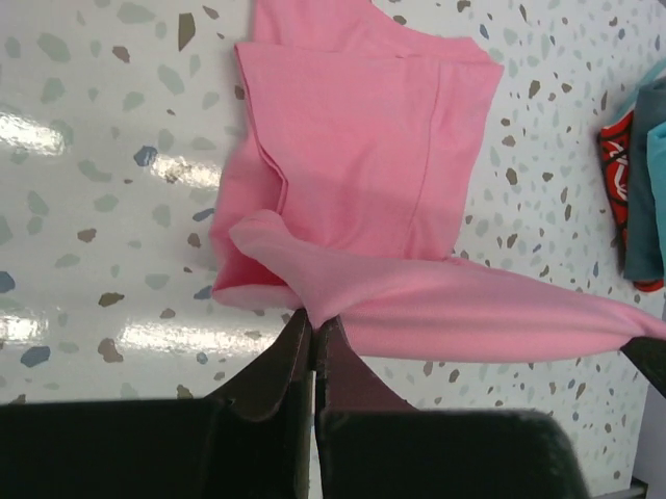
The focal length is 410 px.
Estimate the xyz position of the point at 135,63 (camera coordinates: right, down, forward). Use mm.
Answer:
(-134, -124, 263)

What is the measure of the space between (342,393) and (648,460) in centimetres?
82.0

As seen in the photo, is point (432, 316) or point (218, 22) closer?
point (432, 316)

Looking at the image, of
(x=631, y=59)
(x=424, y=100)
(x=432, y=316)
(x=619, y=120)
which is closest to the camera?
(x=432, y=316)

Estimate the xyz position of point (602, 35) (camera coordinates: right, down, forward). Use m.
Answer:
(0.323, -0.267, 0.494)

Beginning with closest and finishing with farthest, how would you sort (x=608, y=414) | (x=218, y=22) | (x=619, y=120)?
(x=218, y=22) < (x=619, y=120) < (x=608, y=414)

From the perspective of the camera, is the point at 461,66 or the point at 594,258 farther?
the point at 594,258

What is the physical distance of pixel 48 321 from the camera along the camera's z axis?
254mm

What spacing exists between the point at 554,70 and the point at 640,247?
0.264 metres

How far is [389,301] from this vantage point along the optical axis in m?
0.169

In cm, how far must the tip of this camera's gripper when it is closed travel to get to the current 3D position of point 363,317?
2.0

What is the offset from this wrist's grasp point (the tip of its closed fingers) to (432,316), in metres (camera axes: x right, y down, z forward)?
(0.049, 0.004, 0.030)

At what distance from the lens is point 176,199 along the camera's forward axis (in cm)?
28.3

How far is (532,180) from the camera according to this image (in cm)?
45.8

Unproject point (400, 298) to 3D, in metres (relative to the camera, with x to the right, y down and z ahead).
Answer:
(0.026, 0.020, 0.173)

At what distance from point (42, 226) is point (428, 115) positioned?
12.40 inches

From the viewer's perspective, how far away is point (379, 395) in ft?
0.248

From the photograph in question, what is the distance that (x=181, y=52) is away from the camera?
27.5 centimetres

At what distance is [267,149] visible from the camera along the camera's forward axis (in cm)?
30.0

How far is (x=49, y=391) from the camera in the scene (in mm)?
258

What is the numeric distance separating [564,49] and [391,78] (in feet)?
0.830

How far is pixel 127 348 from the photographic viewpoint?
277mm

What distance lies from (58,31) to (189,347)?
0.718 ft

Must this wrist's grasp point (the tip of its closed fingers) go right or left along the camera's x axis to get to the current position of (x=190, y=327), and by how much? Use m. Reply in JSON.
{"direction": "left", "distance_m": 0.101}

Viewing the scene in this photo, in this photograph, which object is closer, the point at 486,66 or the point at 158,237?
the point at 158,237

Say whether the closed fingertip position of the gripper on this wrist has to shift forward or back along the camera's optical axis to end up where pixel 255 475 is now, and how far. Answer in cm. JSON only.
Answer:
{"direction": "back", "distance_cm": 9.6}

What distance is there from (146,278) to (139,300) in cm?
1.6
